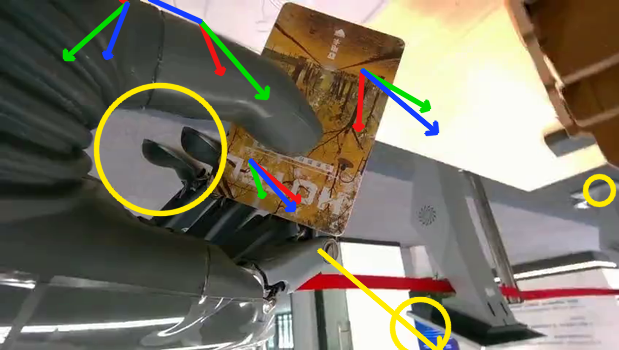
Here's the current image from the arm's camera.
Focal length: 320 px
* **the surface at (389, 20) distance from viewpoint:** 9 in
